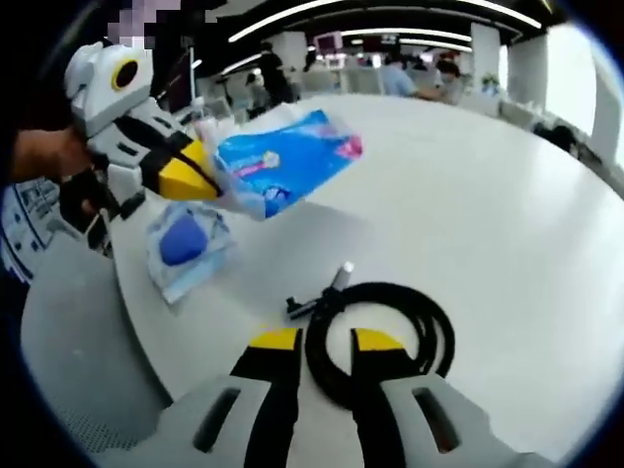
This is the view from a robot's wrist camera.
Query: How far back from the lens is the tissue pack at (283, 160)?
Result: By my estimate, the tissue pack at (283, 160) is 15.1 centimetres from the camera.
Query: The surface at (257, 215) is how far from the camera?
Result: From the lens, the surface at (257, 215) is about 12.8 centimetres away.
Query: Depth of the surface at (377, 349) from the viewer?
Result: The surface at (377, 349) lies at roughly 7.8 centimetres from the camera.
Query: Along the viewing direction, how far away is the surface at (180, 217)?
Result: The z-distance from the camera to the surface at (180, 217) is 29.5 centimetres.
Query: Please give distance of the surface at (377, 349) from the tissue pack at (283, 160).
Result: Measured in 3D, the distance from the surface at (377, 349) to the tissue pack at (283, 160) is 13.7 centimetres.
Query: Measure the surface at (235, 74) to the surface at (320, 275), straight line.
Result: The Euclidean distance from the surface at (235, 74) to the surface at (320, 275) measures 588.3 centimetres.
